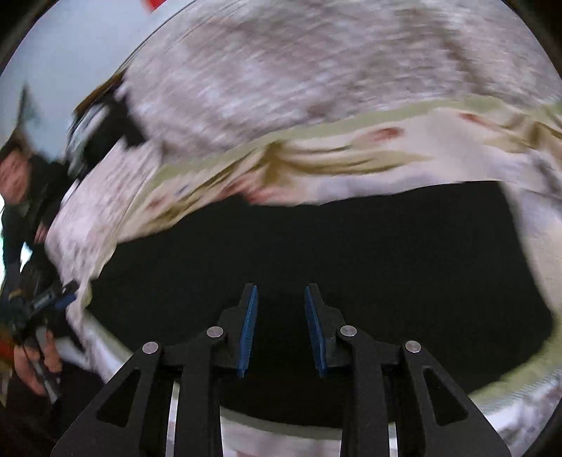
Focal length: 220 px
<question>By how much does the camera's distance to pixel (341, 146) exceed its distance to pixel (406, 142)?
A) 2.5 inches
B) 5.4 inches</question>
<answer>A) 2.5 inches</answer>
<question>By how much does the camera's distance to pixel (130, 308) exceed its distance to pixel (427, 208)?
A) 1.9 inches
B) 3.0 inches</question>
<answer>B) 3.0 inches</answer>
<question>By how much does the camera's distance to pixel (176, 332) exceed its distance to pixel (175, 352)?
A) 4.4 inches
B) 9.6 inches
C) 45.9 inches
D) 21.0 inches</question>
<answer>A) 4.4 inches</answer>
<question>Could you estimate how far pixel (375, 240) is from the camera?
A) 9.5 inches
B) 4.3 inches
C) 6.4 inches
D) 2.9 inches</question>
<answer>C) 6.4 inches</answer>
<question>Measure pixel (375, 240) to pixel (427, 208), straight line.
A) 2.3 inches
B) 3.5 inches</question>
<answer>A) 2.3 inches</answer>
